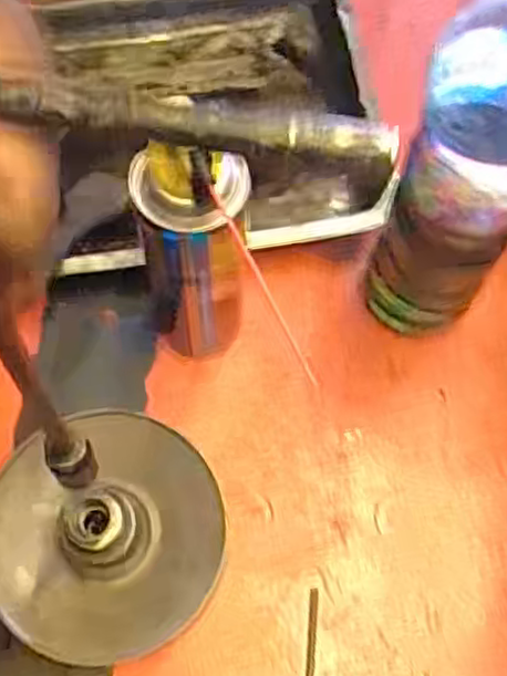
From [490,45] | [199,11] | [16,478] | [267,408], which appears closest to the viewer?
[490,45]

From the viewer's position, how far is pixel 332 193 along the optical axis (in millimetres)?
610

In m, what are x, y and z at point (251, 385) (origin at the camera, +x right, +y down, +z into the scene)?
(-0.001, 0.035, 0.556)

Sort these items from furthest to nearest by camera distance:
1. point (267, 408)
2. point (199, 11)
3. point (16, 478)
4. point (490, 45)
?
point (199, 11) > point (267, 408) > point (16, 478) > point (490, 45)

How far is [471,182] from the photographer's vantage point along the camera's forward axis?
1.249 ft

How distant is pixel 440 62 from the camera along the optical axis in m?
0.397

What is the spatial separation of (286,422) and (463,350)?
0.143 metres

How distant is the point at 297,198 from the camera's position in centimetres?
61.6

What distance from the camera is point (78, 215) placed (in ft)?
1.897

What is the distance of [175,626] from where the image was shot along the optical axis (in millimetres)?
495

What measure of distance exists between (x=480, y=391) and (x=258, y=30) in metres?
0.366

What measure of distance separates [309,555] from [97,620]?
14.6 centimetres

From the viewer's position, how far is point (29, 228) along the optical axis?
138mm

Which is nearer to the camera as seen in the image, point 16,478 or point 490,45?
point 490,45

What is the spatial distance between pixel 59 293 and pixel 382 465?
274mm

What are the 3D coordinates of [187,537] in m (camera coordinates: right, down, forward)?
(-0.045, 0.135, 0.514)

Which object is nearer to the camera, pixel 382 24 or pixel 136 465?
pixel 136 465

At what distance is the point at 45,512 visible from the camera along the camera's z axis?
0.501m

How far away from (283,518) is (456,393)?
15.7cm

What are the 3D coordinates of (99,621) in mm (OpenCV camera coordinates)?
(-99, 180, 482)

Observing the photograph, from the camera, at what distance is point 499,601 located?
0.513 metres

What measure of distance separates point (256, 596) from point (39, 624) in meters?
0.140

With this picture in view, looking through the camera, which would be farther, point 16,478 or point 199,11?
point 199,11
